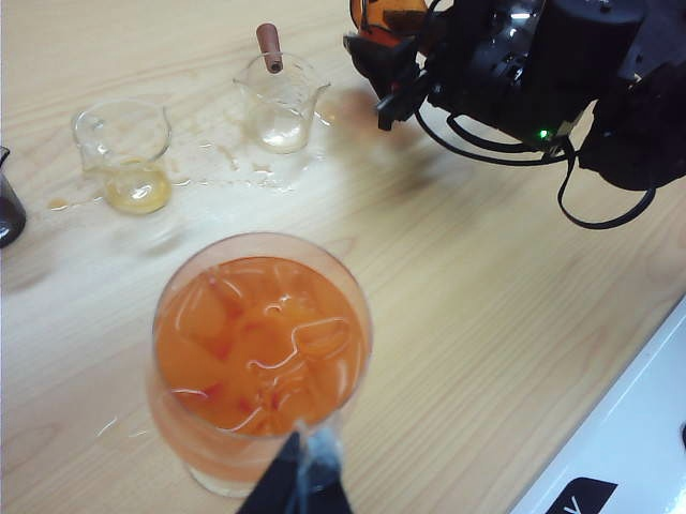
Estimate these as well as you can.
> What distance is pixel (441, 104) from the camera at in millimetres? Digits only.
407
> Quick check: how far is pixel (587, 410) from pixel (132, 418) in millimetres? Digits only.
327
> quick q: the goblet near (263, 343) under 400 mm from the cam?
Yes
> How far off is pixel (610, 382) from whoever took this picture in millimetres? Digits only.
393
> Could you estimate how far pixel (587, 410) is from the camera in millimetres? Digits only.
377
